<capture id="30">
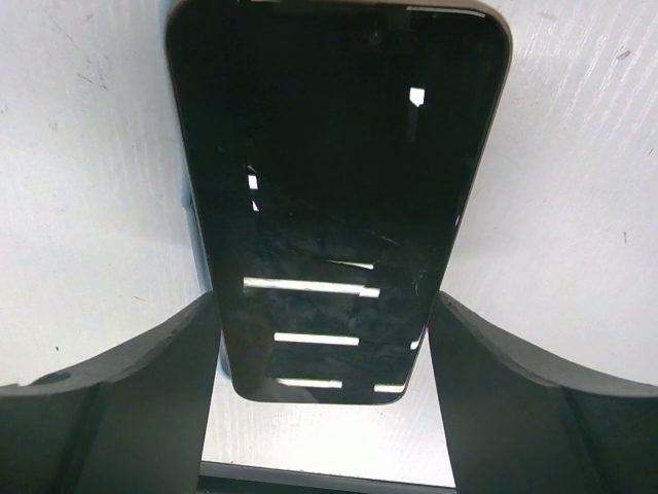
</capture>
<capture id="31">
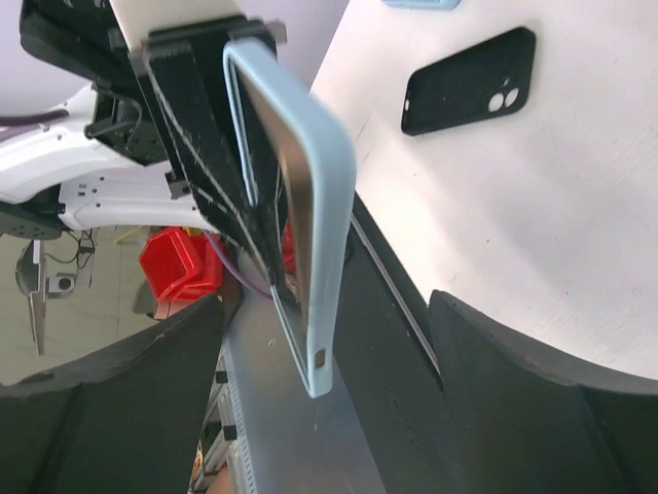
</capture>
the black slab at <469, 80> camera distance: 39.3 cm
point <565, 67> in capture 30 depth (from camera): 12.0 cm
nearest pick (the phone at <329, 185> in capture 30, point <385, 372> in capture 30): The phone at <329, 185> in capture 30
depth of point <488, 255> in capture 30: 15.9 cm
